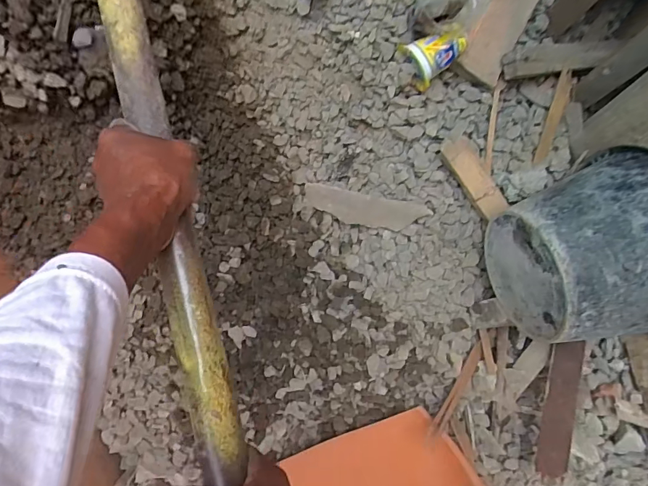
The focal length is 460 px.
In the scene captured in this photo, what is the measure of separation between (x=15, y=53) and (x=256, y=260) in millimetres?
483

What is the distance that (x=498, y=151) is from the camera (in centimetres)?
76.3

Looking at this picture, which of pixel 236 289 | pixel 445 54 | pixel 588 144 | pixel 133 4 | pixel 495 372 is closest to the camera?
pixel 133 4

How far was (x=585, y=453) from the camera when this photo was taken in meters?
0.807

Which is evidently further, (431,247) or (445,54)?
(431,247)

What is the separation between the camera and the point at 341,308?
819 millimetres

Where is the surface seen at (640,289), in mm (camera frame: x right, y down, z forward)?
(381, 56, 551)

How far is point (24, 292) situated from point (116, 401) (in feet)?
1.947

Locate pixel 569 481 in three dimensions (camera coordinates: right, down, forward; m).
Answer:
(0.438, 0.425, 0.816)

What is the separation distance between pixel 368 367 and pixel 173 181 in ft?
1.821

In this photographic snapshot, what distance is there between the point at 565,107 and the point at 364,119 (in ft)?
1.054

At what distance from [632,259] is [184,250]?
50.9 cm

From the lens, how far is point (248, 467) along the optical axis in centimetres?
39.1

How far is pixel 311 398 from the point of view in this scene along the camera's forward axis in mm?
830

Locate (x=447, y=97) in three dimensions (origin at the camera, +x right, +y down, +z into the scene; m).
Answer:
(0.197, -0.234, 0.732)

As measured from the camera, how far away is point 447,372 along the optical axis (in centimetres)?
77.4

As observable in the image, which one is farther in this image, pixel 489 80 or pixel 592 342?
pixel 592 342

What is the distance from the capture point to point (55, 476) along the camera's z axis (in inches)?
7.51

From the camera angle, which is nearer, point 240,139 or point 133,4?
point 133,4

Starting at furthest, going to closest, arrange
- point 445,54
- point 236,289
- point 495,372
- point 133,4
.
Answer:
point 236,289
point 495,372
point 445,54
point 133,4

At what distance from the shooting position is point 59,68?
0.606 m

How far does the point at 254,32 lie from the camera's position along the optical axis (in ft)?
2.210

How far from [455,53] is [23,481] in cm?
67.0
